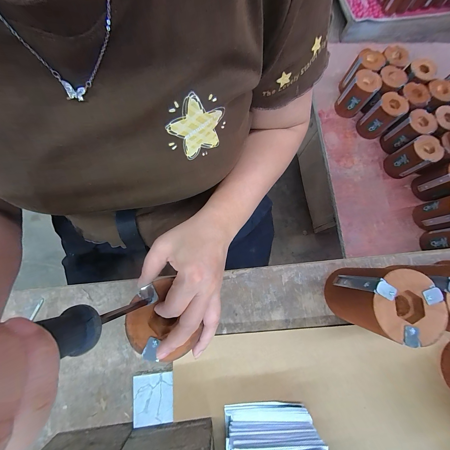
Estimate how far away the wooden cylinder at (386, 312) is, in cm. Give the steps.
Endpoints: (330, 274), (448, 324)
Physical size: about 16.6 cm
Apparent size = sqrt((448 - 330)^2 + (324 - 274)^2) = 128 px
Focal length: about 200 px
Depth = focal length * physical size / apparent size = 200 * 16.6 / 128 = 25.9 cm
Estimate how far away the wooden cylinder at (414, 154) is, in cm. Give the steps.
Endpoints: (384, 170), (440, 143)
Physical size: about 17.9 cm
Apparent size = sqrt((440 - 384)^2 + (170 - 143)^2) = 62 px
Depth = focal length * physical size / apparent size = 200 * 17.9 / 62 = 57.7 cm
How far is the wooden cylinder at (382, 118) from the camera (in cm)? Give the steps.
Endpoints: (359, 135), (403, 96)
Physical size: about 17.7 cm
Apparent size = sqrt((403 - 359)^2 + (135 - 96)^2) = 59 px
Depth = focal length * physical size / apparent size = 200 * 17.7 / 59 = 60.0 cm
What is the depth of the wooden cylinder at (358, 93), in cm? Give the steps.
Endpoints: (376, 73), (337, 115)
Physical size: about 17.3 cm
Apparent size = sqrt((376 - 337)^2 + (115 - 73)^2) = 57 px
Depth = focal length * physical size / apparent size = 200 * 17.3 / 57 = 60.7 cm
